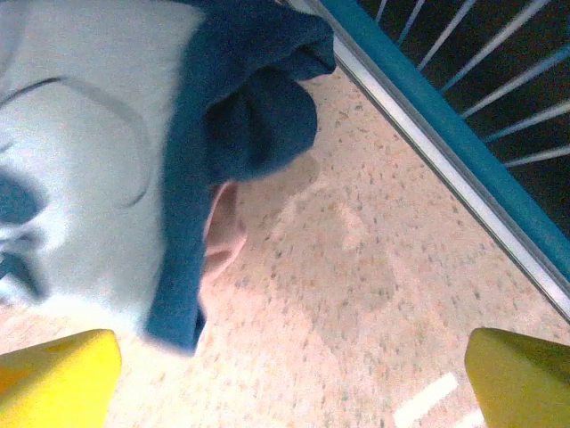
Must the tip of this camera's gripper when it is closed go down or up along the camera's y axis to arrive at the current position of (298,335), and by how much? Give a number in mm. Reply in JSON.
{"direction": "down", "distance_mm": 34}

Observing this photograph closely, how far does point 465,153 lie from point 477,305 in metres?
0.085

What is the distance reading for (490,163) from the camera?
7.54 inches

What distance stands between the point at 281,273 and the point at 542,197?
5.87 inches

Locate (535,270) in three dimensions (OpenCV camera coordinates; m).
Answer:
(0.138, 0.029, 0.191)

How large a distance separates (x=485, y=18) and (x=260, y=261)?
0.157m

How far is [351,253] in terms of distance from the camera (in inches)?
7.82

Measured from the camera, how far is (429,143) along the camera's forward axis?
194 mm

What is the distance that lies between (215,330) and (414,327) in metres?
0.116

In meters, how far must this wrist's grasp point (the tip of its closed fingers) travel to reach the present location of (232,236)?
0.077

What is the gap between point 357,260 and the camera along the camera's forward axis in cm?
19.9

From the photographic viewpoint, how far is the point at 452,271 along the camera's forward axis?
194mm

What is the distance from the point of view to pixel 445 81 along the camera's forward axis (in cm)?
18.6

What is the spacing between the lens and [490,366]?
84 mm

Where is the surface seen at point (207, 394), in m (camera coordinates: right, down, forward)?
(-0.048, 0.106, 0.208)

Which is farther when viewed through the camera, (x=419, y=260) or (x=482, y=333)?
(x=419, y=260)

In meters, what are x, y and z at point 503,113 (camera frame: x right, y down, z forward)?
(0.109, -0.052, 0.172)

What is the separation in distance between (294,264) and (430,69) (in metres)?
0.131

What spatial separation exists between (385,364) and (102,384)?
158 mm

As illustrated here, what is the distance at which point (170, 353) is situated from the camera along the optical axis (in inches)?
8.21

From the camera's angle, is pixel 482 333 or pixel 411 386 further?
pixel 411 386

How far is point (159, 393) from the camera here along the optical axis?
8.31 inches

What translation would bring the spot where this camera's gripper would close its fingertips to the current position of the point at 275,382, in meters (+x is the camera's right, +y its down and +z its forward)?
(-0.008, 0.063, 0.112)

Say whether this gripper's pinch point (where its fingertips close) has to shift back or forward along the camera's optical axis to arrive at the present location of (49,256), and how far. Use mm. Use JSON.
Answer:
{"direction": "forward", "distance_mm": 29}
